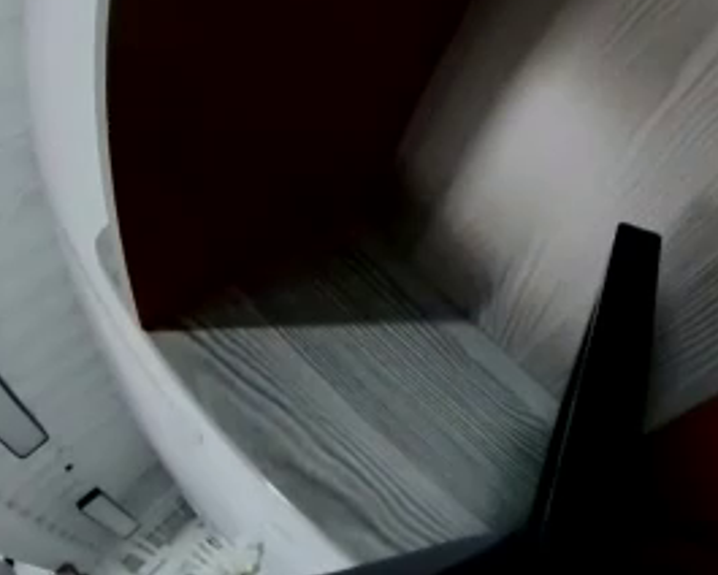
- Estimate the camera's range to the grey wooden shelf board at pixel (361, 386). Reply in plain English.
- The depth is 189 mm.
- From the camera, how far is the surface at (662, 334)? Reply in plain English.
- It's roughly 136 mm from the lens.
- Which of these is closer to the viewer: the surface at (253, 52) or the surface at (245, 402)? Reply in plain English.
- The surface at (253, 52), by the look of it.
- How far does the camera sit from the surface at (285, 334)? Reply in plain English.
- Close to 197 mm.
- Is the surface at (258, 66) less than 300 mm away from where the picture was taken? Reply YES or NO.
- YES.
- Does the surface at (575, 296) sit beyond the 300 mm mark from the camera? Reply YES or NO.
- NO.
